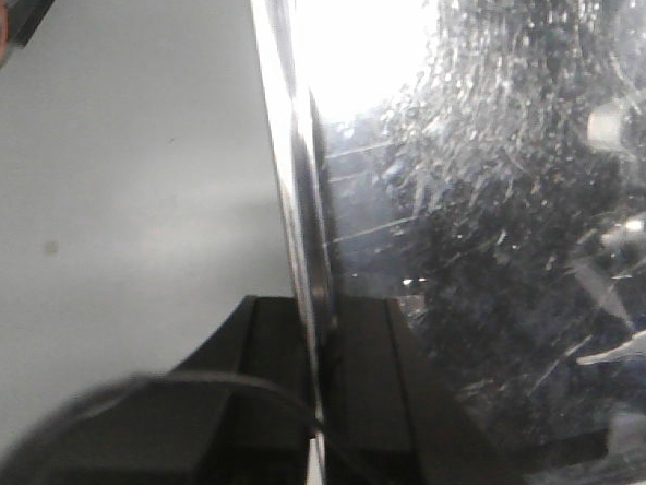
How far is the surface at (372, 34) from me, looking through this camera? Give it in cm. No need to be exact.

roughly 14 centimeters

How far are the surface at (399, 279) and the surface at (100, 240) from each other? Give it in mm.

roughly 908 millimeters

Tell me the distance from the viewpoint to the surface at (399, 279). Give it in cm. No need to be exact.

roughly 16 centimeters

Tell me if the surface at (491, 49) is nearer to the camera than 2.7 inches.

no

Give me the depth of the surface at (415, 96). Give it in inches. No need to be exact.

roughly 6 inches

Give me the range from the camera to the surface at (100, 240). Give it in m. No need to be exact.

roughly 0.96 meters

